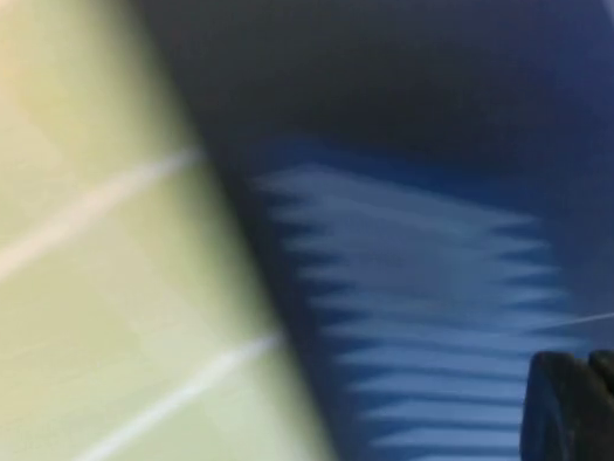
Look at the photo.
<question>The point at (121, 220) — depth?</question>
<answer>~0.159 m</answer>
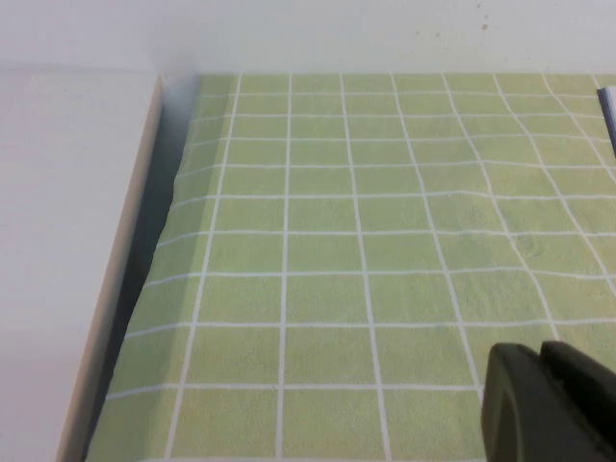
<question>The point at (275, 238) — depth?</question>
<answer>~0.390 m</answer>
